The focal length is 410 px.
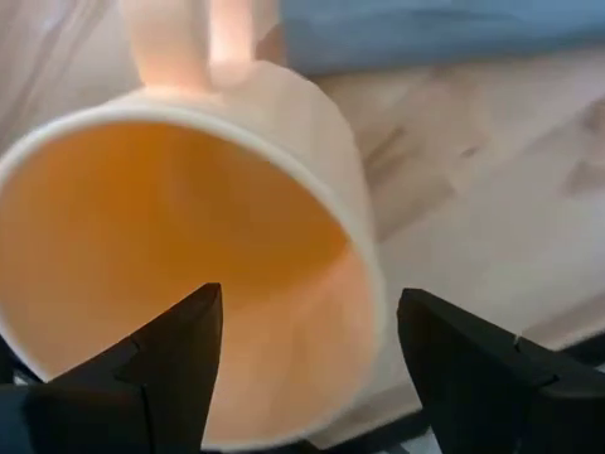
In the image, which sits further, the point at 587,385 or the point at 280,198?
the point at 280,198

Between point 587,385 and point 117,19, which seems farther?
point 117,19

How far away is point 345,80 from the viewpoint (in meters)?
0.168

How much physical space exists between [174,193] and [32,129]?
0.075m

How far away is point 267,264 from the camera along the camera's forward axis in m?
0.187

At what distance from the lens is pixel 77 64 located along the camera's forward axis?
0.163m

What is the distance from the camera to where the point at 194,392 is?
0.079 metres

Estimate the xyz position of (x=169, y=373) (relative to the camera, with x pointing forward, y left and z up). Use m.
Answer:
(0.064, 0.022, -0.024)

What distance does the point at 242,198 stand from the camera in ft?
0.600

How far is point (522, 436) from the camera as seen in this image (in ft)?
0.204

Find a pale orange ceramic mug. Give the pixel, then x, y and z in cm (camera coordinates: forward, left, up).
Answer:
(182, 240), at (17.8, 5.4, -0.6)

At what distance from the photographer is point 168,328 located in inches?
2.97

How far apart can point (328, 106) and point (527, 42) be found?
76mm

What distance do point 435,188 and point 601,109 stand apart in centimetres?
7.0

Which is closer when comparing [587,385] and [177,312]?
[587,385]

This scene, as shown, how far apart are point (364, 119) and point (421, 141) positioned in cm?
2.7

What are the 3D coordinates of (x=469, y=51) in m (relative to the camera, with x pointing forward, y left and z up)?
(0.159, -0.063, 0.066)

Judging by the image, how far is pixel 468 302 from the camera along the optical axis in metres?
0.229
